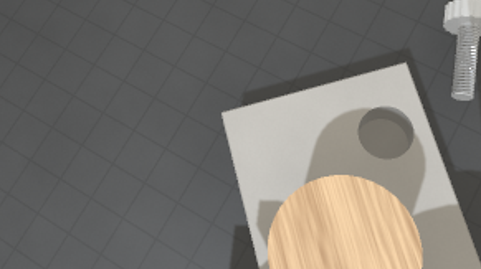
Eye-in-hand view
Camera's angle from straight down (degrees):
16
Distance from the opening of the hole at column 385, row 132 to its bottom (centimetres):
1.6
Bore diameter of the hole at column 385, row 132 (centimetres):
1.8
